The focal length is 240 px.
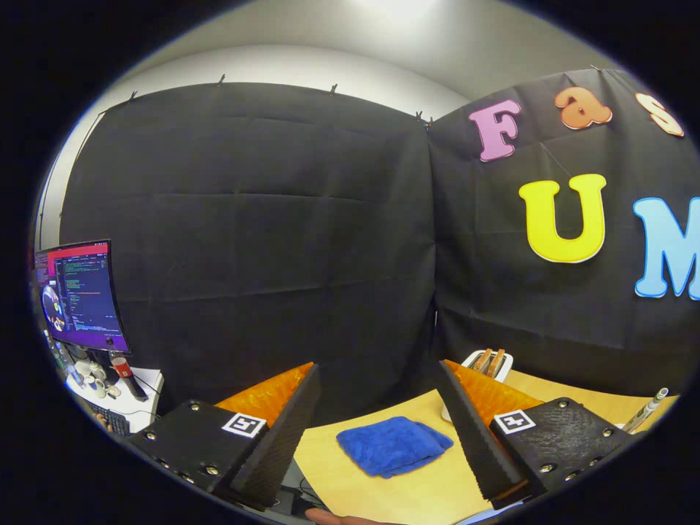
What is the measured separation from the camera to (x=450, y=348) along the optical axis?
93.6 centimetres

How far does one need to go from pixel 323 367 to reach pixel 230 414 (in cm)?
78.5

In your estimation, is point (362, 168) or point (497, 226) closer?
point (497, 226)

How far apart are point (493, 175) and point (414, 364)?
985mm

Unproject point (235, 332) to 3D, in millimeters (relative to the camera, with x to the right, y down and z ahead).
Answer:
(-351, 234, 631)

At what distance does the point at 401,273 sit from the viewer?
922 mm

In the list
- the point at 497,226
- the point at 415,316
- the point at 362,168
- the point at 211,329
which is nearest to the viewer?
the point at 211,329

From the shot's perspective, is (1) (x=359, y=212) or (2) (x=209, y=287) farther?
(1) (x=359, y=212)

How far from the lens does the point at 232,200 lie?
62.3 centimetres

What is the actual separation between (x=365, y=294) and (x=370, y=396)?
0.516 m

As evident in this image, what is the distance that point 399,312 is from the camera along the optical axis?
3.023 feet

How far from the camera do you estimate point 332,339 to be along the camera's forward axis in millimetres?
782

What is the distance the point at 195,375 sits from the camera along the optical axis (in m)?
0.558

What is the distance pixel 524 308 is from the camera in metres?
0.617

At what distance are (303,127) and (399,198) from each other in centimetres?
48.9

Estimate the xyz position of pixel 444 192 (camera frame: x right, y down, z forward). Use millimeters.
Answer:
(414, -365, 971)

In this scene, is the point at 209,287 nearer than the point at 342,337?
Yes

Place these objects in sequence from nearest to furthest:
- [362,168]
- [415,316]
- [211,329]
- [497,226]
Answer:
[211,329] → [497,226] → [362,168] → [415,316]

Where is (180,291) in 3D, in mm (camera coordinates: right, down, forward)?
(-491, 86, 555)

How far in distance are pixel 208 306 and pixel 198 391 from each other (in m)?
0.348

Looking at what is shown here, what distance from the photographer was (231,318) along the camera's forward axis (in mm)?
628

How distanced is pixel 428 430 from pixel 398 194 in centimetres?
90.1

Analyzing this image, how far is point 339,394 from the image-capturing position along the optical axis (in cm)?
79.4
